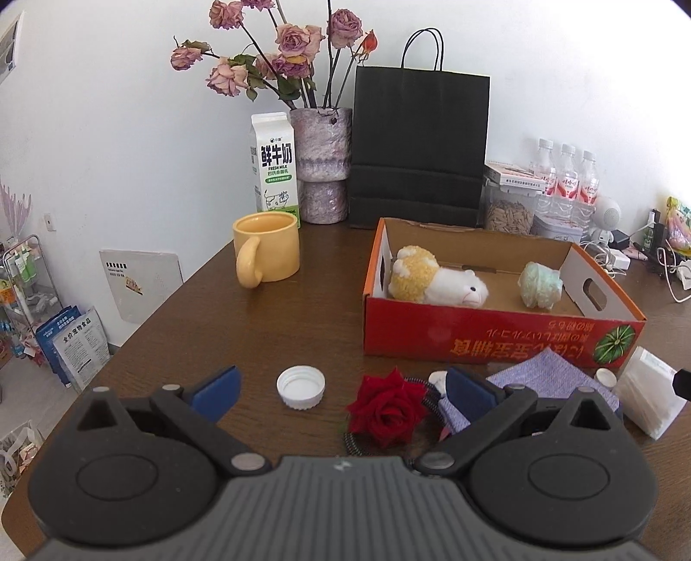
<question>Is the red cardboard box at column 497, row 337 nearer to the point the photo was taken from than the plush sheep at column 436, row 281? Yes or no?</question>
<answer>Yes</answer>
<question>Is the purple cloth at column 549, row 376 nearer to the point the photo was taken from than the yellow mug at column 268, row 248? Yes or no?</question>
<answer>Yes</answer>
<question>Is the milk carton at column 275, row 164 nearer to the point the photo was taken from than the white bottle cap at column 301, row 386? Yes or no?</question>
<answer>No</answer>
<question>Is the surface at column 427, row 405 nearer to the point the photo was taken from than the surface at column 277, row 288? Yes or no?</question>
<answer>Yes</answer>
<question>Is the surface at column 161, row 309 nearer to the point the photo was taken from than the black paper bag at column 419, row 151? Yes or no?</question>
<answer>Yes</answer>
